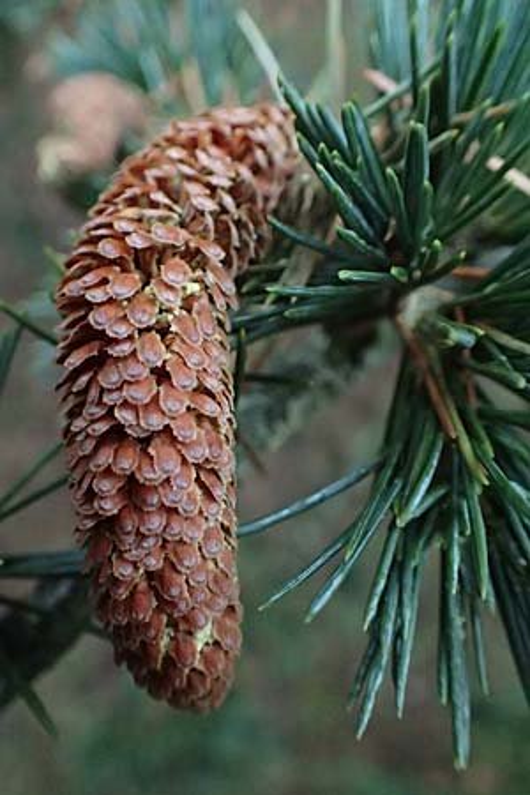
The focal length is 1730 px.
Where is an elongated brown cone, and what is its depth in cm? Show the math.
Location: (168, 391)
Endpoints: (152, 693), (189, 121)
Size in the image = sqrt((189 - 152)^2 + (693 - 121)^2) = 573 px
Real size: about 4.5 cm
Distance = focal length * real size / size in the image = 1730 * 4.5 / 573 = 13.6 cm
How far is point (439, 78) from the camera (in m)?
0.155
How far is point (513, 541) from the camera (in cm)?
14.7
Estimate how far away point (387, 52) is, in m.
0.171
